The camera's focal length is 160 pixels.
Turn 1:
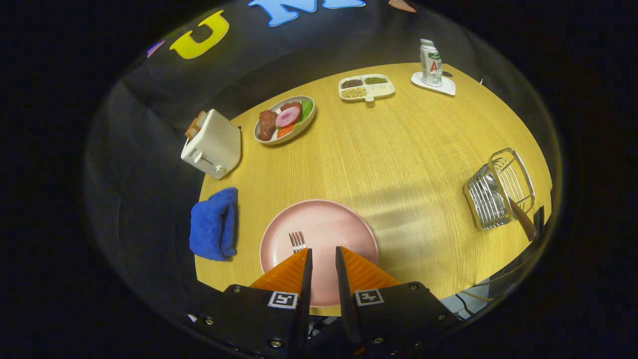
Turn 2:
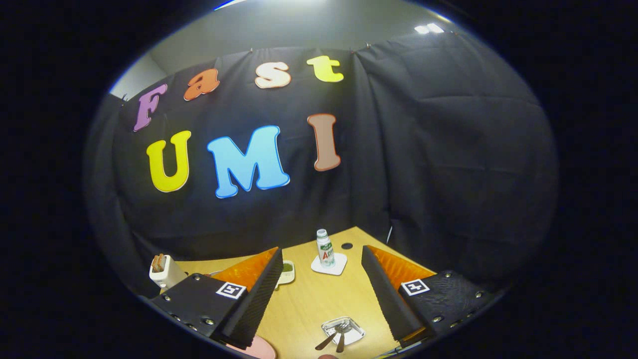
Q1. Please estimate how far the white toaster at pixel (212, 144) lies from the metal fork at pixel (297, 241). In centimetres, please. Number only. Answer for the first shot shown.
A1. 33.7

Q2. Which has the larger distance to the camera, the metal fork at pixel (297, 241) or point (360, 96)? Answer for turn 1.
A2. point (360, 96)

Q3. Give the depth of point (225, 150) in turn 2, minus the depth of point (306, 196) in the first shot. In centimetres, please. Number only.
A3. 36.9

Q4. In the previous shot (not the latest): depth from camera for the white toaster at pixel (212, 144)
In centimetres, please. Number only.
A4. 33.1

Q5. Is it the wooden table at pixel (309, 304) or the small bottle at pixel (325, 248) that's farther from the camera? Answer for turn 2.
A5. small bottle

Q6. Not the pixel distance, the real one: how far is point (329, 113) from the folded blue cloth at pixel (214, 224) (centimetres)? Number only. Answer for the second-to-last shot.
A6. 40.8

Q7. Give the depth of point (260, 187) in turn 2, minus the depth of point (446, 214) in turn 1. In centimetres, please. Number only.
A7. 55.7

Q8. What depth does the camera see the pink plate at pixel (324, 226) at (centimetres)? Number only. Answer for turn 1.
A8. 24.3

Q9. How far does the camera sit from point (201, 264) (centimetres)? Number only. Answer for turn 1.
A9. 31.0

